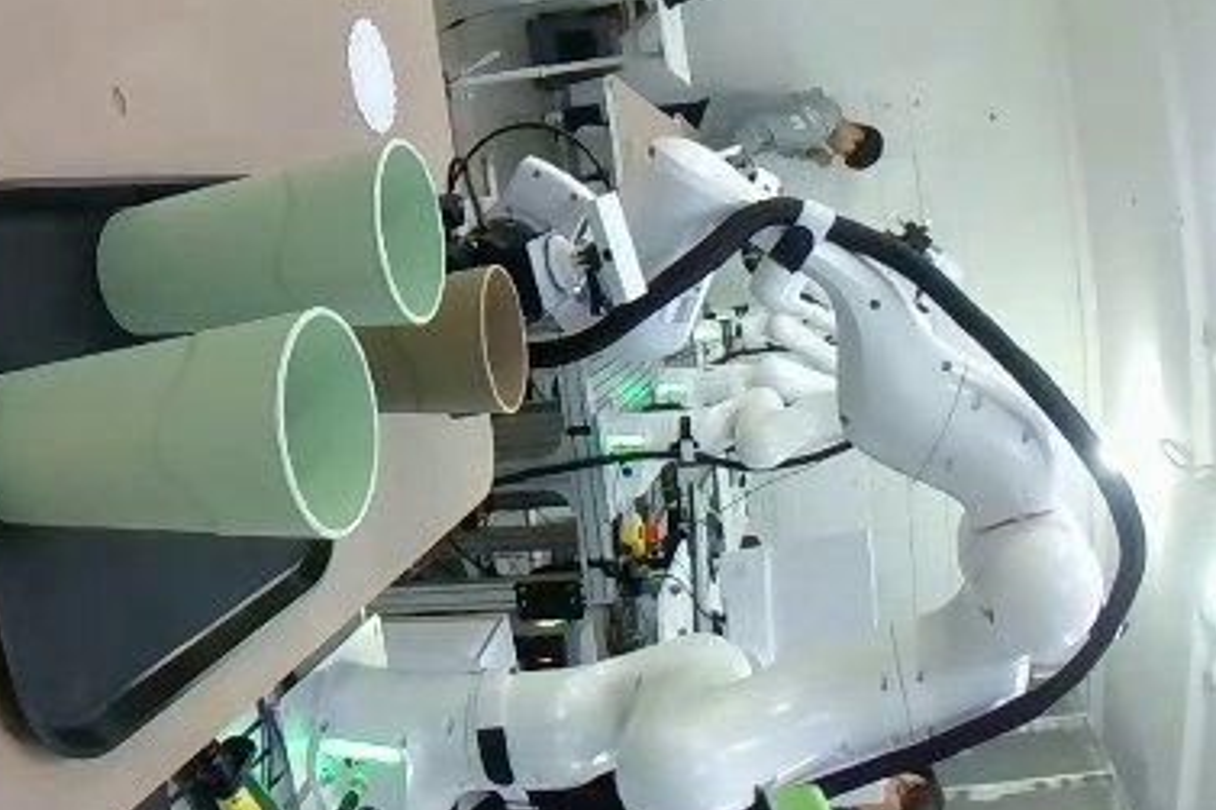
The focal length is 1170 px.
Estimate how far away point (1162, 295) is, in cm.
393.8
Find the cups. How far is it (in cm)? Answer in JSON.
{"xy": [172, 466], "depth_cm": 42.4}
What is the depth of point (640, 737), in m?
0.94
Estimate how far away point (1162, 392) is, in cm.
397.2
